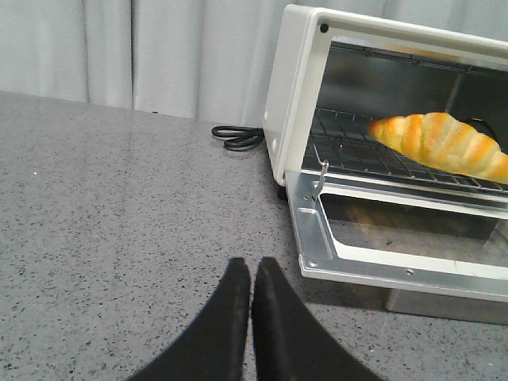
1. How far must I translate sideways so my jaws align with the bread?
186 mm to the right
